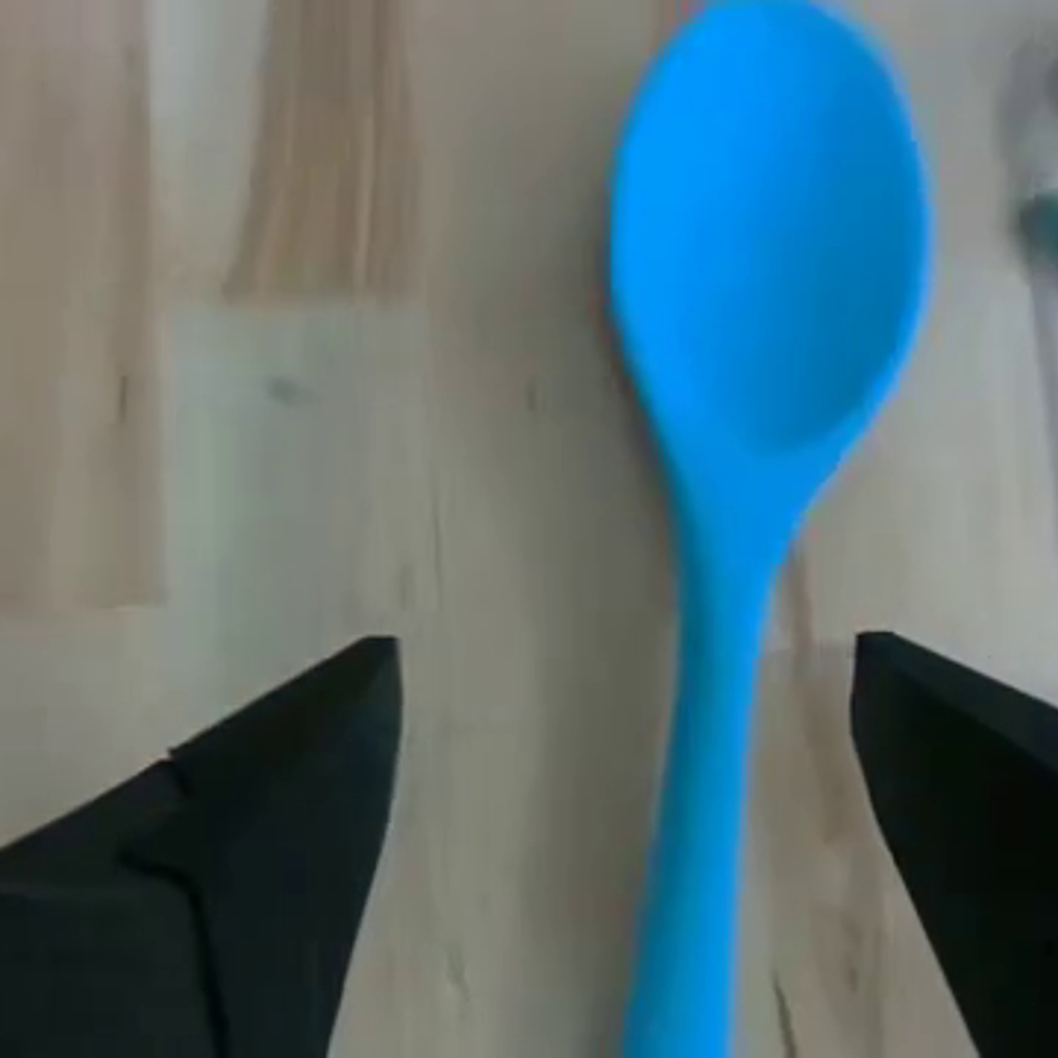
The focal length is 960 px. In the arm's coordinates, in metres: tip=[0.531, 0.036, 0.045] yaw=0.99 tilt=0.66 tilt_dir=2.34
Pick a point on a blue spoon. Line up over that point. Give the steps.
Blue spoon: at (756, 383)
Going straight down, the gripper lands at: (580, 723)
Error right in the image ≈ 0.025 m
Error up in the image ≈ 0.051 m
Image right, in the arm's axes = (cos(yaw), sin(yaw)) = (cos(0.99), sin(0.99)) = (0.549, 0.836)
Image up, in the arm's axes = (-sin(yaw), cos(yaw)) = (-0.836, 0.549)
Move = error right × image right + error up × image up = 0.025 × (0.549, 0.836) + 0.051 × (-0.836, 0.549) = (-0.029, 0.049) m
New position = tip + move = (0.531, 0.036) + (-0.029, 0.049) = (0.502, 0.085) m
Distance to move = √((-0.029)² + 0.049²) = 0.057 m
Lined up before moving (within 0.02 m)? 0.057 ≥ 0.02, so no
